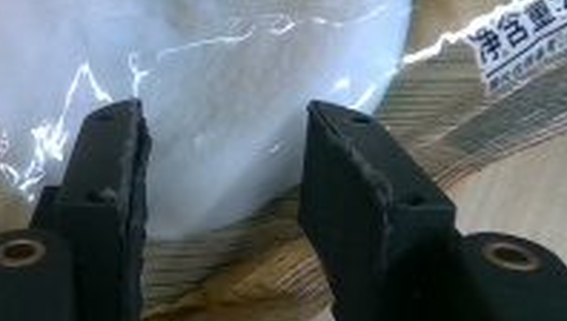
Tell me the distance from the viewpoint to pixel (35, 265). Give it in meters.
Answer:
0.062 m.
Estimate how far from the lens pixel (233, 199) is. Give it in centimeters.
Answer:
9.5 cm.
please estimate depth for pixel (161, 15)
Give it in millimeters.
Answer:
103 mm.
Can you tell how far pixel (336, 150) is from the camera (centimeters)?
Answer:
8.4 cm.
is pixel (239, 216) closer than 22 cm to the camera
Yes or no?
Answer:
Yes.
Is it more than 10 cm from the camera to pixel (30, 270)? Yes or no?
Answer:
No.
